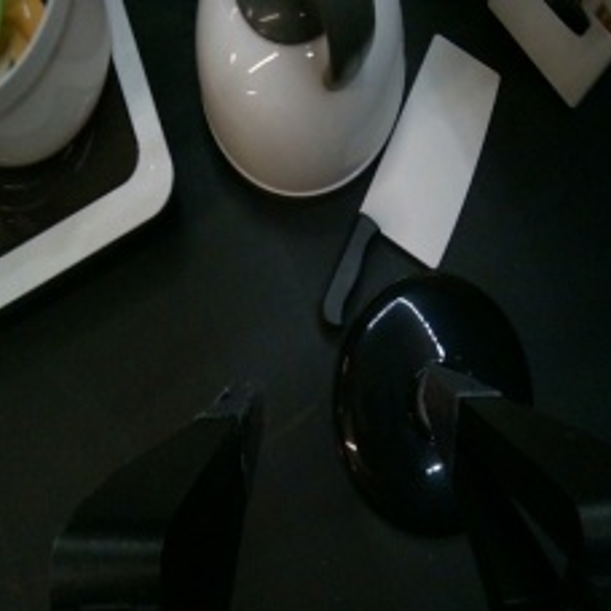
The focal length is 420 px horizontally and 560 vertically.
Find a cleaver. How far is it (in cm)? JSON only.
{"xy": [440, 135], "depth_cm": 23.6}
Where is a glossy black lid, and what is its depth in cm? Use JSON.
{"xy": [384, 414], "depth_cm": 22.0}
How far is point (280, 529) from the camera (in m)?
0.219
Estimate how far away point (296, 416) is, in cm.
22.2
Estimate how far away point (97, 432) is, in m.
0.216
